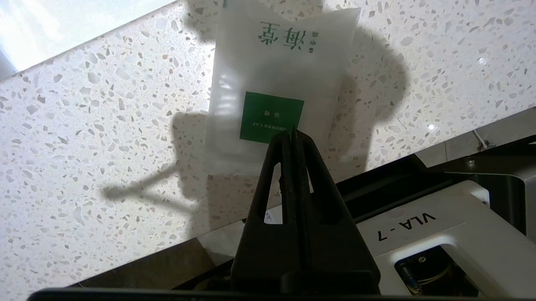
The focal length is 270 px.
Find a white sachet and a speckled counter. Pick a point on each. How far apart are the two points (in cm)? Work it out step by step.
White sachet: pixel (276, 79), depth ≈ 12.9 cm
Speckled counter: pixel (83, 126), depth ≈ 14.5 cm
Gap in the image plane ≈ 10.5 cm
Depth gap = 14.5 - 12.9 = 1.6 cm
Straight-line distance = √(gap in the image plane² + depth gap²) = √(10.5² + 1.6²) = 10.6 cm
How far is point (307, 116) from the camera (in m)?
0.141
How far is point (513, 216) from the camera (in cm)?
30.1
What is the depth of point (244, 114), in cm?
14.0
